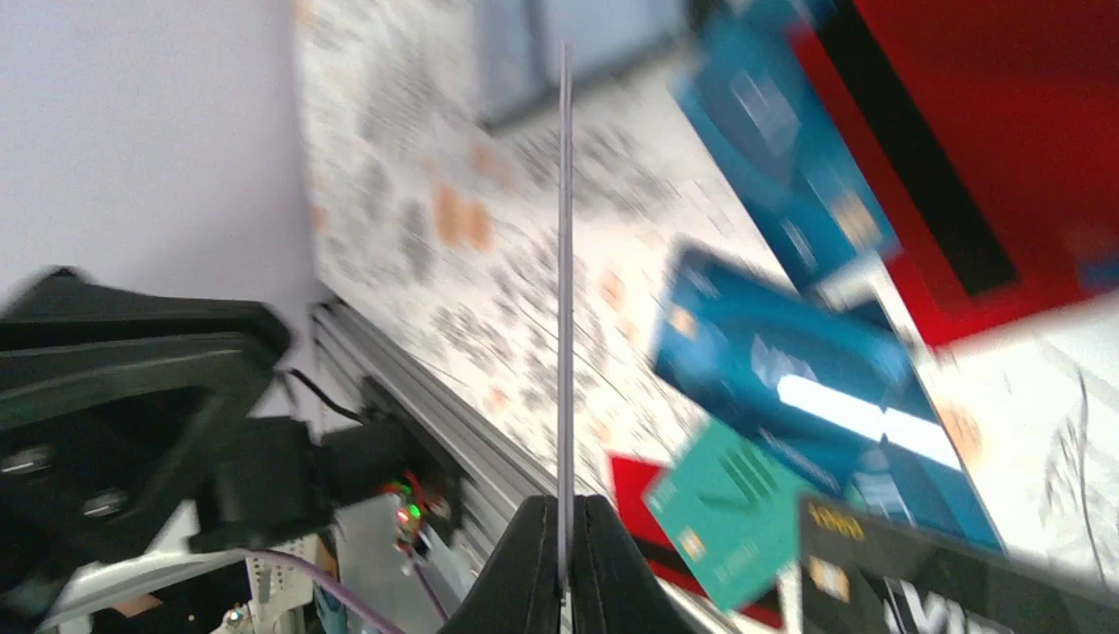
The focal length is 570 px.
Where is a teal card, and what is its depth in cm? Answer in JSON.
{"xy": [725, 502], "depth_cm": 20.7}
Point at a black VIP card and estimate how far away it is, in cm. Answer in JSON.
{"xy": [895, 580], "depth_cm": 15.9}
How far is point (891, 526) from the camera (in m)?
0.16
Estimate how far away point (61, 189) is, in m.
0.53
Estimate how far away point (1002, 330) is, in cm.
13.1
